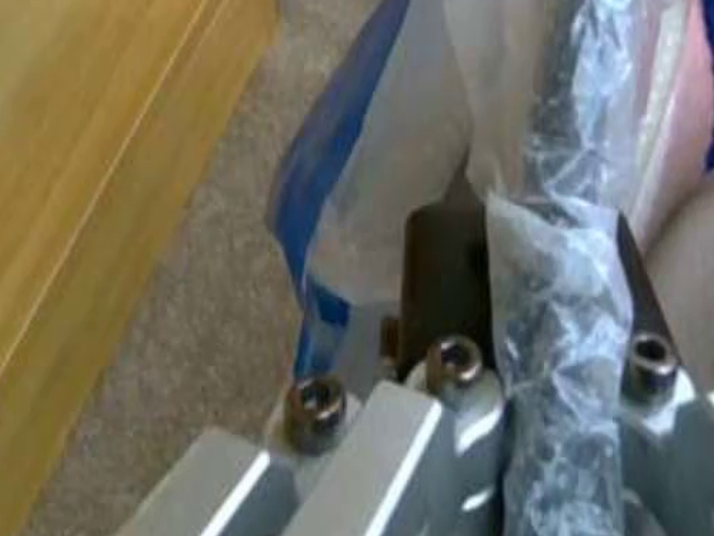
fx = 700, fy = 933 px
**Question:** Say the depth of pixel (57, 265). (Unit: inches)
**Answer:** Relative to the camera, pixel (57, 265) sits at a depth of 13.5 inches.

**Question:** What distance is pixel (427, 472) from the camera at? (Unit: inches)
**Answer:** Looking through the camera, pixel (427, 472) is about 3.4 inches away.

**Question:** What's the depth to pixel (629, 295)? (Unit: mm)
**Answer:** Looking through the camera, pixel (629, 295) is about 104 millimetres away.

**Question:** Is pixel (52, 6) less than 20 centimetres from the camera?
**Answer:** nope

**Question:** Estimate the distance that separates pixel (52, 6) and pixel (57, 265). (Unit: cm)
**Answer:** The distance from pixel (52, 6) to pixel (57, 265) is 11.4 centimetres.

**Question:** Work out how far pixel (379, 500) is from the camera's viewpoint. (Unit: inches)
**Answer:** The camera sees pixel (379, 500) at a depth of 3.1 inches.

